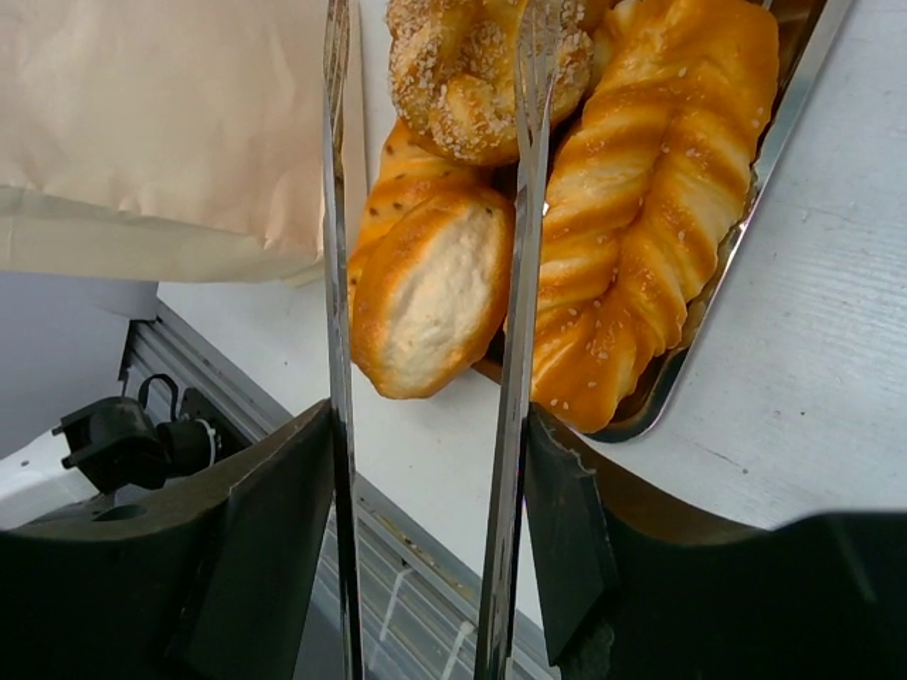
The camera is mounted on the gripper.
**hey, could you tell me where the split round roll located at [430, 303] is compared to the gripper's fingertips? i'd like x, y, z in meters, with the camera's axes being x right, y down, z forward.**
(-0.008, -0.043, 0.179)

